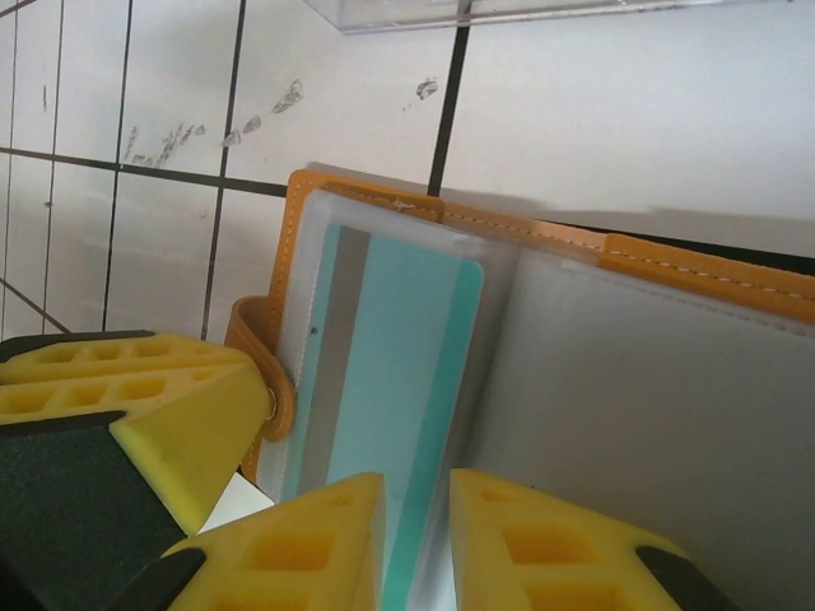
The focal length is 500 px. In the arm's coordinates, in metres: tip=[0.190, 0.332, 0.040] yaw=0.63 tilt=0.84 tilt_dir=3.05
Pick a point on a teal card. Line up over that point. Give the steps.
Teal card: at (395, 357)
Spot straight below the gripper: (476, 473)
Gap right in the picture ≈ -0.016 m
Gap up in the picture ≈ 0.025 m
Picture right, in the arm's axes = (cos(yaw), sin(yaw)) = (cos(0.63), sin(0.63)) = (0.808, 0.589)
Picture up, in the arm's axes = (-sin(yaw), cos(yaw)) = (-0.589, 0.808)
Move = gap right · picture right + gap up · picture up = -0.016 · (0.808, 0.589) + 0.025 · (-0.589, 0.808) = (-0.028, 0.011) m
Target = tip + move = (0.190, 0.332) + (-0.028, 0.011) = (0.162, 0.343) m
Distance to move = √((-0.028)² + 0.011²) = 0.030 m
Already lined up (within 0.02 m)? 0.030 ≥ 0.02, so no
